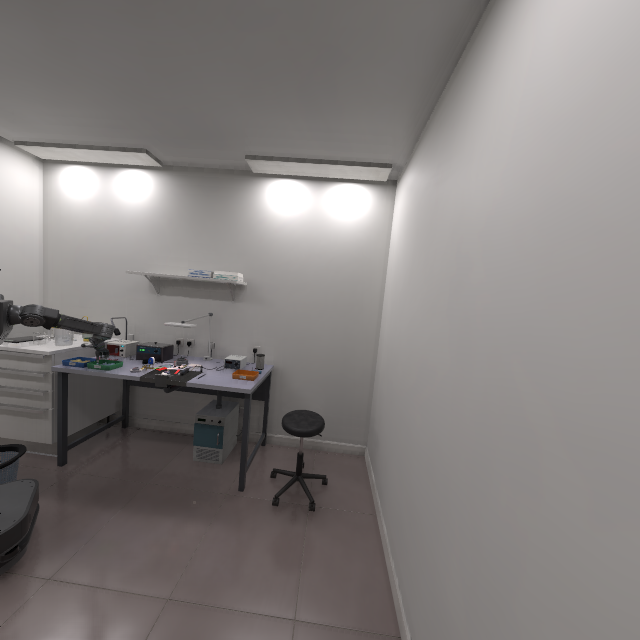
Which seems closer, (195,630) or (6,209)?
(195,630)

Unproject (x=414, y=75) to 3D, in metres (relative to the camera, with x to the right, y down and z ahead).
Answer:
(0.463, -1.197, 1.138)

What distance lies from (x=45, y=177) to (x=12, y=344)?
1.664m

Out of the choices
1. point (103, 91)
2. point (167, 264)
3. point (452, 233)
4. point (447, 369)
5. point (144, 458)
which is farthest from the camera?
point (167, 264)

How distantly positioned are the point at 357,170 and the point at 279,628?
2.793m

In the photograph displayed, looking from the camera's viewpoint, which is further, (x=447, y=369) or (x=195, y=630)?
(x=195, y=630)

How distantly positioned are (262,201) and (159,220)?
1.020m

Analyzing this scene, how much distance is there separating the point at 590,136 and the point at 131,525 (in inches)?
98.64

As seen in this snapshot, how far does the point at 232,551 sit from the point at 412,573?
97.6 cm

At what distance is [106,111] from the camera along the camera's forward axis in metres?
1.571

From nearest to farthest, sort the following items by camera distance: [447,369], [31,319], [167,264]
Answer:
[447,369], [31,319], [167,264]

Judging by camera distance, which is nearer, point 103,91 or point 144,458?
point 103,91

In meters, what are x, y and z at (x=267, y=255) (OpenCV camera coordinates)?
(-0.496, -0.609, 2.195)

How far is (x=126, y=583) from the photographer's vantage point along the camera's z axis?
1139 millimetres

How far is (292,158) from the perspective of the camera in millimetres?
1886

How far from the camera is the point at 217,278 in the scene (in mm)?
2058

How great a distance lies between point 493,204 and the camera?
0.713 meters

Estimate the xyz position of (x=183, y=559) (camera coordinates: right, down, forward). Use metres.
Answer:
(-0.742, 1.301, 1.263)

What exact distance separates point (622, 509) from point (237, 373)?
1.925m

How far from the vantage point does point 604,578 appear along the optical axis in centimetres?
36.0

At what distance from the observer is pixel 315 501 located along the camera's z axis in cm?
170.4

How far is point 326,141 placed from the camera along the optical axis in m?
1.664

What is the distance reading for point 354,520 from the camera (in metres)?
1.584
